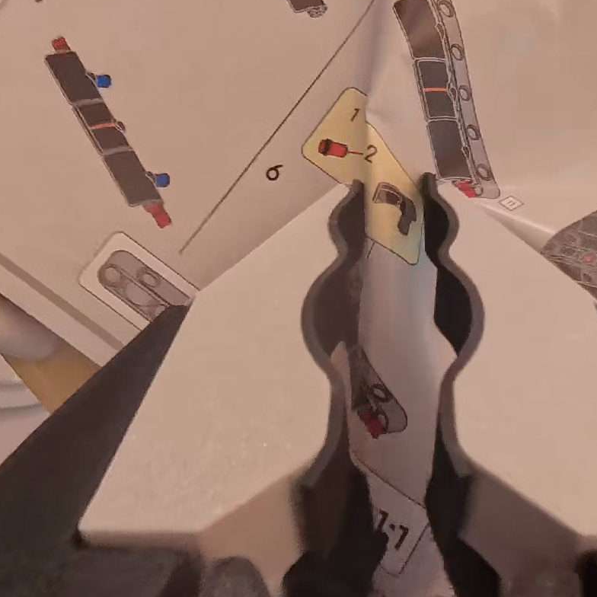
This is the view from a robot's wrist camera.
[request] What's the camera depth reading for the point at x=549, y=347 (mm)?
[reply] I'd say 82 mm.
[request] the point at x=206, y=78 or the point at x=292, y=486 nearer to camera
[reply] The closer one is the point at x=292, y=486.
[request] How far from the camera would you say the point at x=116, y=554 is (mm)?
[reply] Close to 68 mm.
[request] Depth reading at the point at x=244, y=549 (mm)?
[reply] Roughly 69 mm from the viewpoint.
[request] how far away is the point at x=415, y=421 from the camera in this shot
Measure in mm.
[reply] Looks like 146 mm.
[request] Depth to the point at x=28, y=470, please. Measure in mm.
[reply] 77 mm from the camera.
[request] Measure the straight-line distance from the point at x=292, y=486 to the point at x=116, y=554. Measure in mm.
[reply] Around 18 mm.
